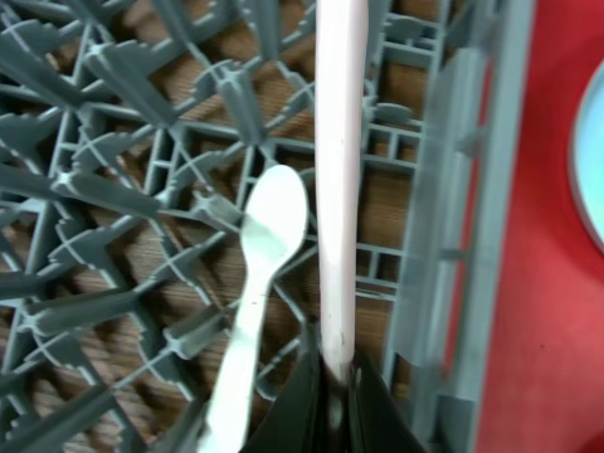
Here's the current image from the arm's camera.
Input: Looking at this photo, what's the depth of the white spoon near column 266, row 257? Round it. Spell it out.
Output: twenty-one centimetres
